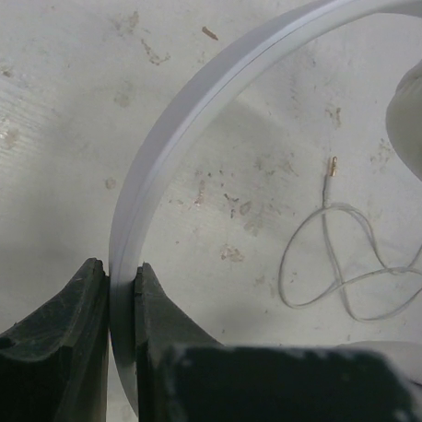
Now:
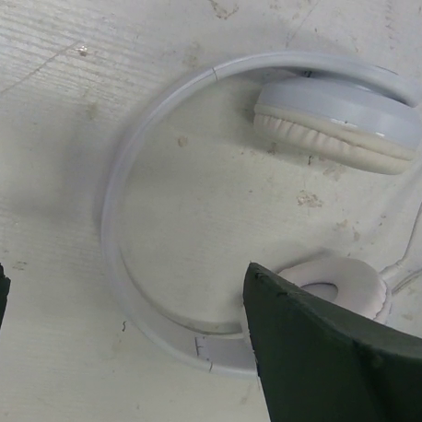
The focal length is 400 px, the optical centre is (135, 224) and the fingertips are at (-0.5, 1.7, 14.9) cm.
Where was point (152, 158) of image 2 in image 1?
[76, 198]
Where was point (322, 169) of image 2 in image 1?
[243, 223]
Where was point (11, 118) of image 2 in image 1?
out of view
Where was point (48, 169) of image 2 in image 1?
out of view
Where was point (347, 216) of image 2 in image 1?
[265, 272]
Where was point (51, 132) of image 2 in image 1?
out of view
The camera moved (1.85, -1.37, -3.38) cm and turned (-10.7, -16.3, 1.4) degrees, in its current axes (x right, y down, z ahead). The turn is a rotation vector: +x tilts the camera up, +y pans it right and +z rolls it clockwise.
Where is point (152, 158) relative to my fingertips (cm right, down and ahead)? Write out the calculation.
In image 1: (76, 198)
Lens distortion: small
With the camera's turn undone = (76, 198) rotated by (10.7, 16.3, -1.4) degrees = (189, 121)
Parallax in x = 189 − 152 = 37 px
Pixels from centre = 189 − 135 = 54 px
Depth = (focal length × move right − pixels from centre × move ahead) ÷ parallax = (400 × 1.85 − 54 × (-3.38)) ÷ 37 = (740 − (-182.52)) ÷ 37 = 922.52 ÷ 37 = 24.9 cm
Right of the camera = (x − centre x) × depth ÷ focal length = (152 − 135) × 24.9 ÷ 400 = 1.1 cm
Down from the camera = (y − centre y) × depth ÷ focal length = (158 − 224) × 24.9 ÷ 400 = -4.1 cm
Offset = (right, down, depth) − fingertips = (1.1, -4.1, 24.9) − (-0.5, 1.7, 14.9) = (1.6, -5.8, 10.0) cm
Between the fingers? no
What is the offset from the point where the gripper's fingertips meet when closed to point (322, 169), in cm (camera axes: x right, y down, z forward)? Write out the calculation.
In image 1: (243, 223)
Lens distortion: small
With the camera's turn undone = (243, 223) rotated by (10.7, 16.3, -1.4) degrees = (382, 137)
Parallax in x = 382 − 322 = 60 px
Pixels from centre = 382 − 135 = 247 px
Depth = (focal length × move right − pixels from centre × move ahead) ÷ parallax = (400 × 1.85 − 247 × (-3.38)) ÷ 60 = (740 − (-834.86)) ÷ 60 = 1574.86 ÷ 60 = 26.2 cm
Right of the camera = (x − centre x) × depth ÷ focal length = (322 − 135) × 26.2 ÷ 400 = 12.2 cm
Down from the camera = (y − centre y) × depth ÷ focal length = (169 − 224) × 26.2 ÷ 400 = -3.6 cm
Offset = (right, down, depth) − fingertips = (12.2, -3.6, 26.2) − (-0.5, 1.7, 14.9) = (12.7, -5.3, 11.3) cm
Between the fingers? no
